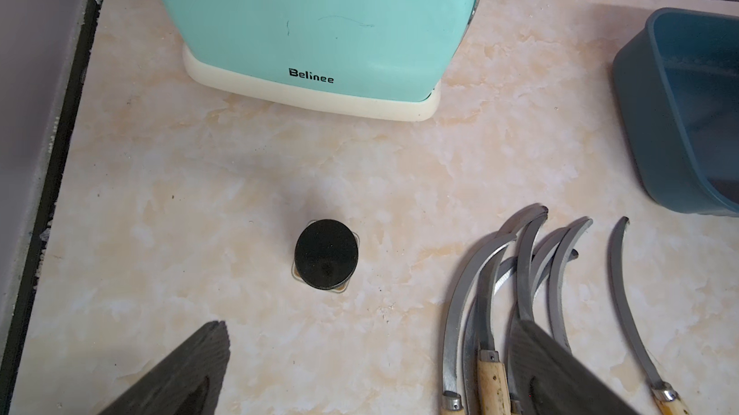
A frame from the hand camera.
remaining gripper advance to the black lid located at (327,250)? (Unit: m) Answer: 0.092 metres.
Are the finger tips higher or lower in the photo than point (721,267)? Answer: Lower.
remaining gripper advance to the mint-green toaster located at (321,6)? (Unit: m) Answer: 0.177 metres.
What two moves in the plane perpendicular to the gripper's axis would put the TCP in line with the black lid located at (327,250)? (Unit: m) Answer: Left 0.025 metres, down 0.046 metres.
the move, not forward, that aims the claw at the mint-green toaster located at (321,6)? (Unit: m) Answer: Left 0.031 metres, up 0.087 metres.
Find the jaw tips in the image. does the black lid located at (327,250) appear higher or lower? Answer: Higher.
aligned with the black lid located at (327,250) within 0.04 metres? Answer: Nope.
